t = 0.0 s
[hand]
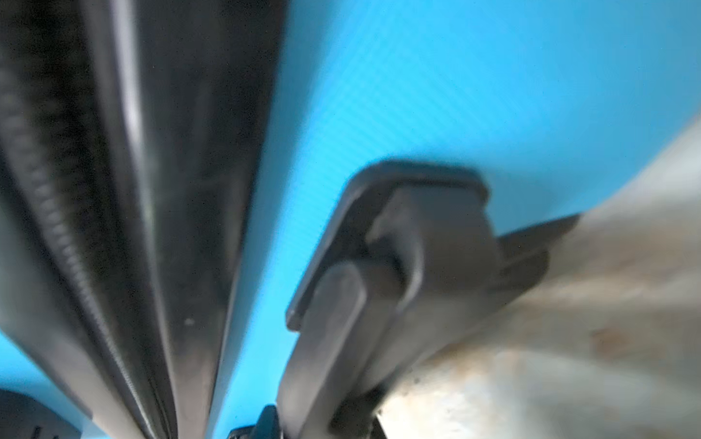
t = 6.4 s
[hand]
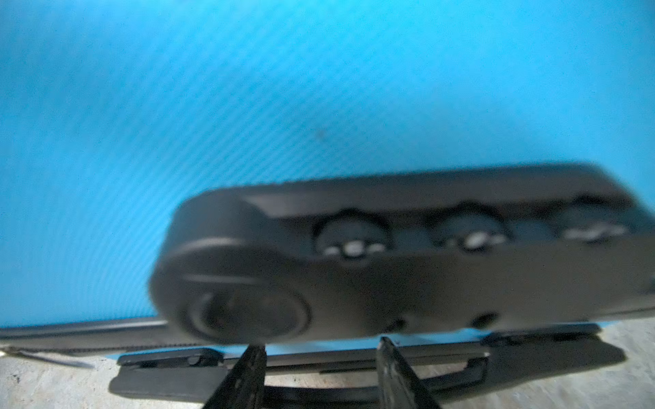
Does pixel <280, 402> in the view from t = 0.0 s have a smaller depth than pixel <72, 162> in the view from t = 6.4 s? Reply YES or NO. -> NO
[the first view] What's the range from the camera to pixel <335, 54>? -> 4.4 centimetres
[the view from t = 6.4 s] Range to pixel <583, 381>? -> 14.6 centimetres
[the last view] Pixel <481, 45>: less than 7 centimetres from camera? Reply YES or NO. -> YES
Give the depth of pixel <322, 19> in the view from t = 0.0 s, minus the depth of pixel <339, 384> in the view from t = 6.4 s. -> -11.3 centimetres
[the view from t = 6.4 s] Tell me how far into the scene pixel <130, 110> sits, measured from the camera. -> 4.3 centimetres
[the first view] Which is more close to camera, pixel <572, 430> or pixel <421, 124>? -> pixel <421, 124>
